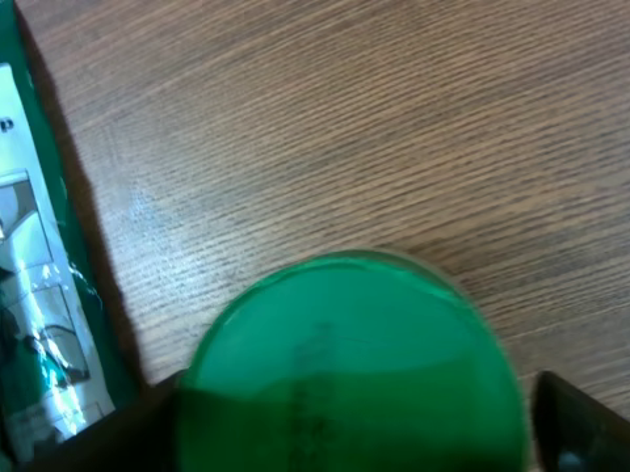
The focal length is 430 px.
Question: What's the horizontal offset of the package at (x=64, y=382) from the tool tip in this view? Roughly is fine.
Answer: left 11 cm

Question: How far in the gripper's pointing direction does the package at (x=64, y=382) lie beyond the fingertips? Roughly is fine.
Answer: 5 cm

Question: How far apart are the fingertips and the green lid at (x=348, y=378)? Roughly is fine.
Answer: 2 cm

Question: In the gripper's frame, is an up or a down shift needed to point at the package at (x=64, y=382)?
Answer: down

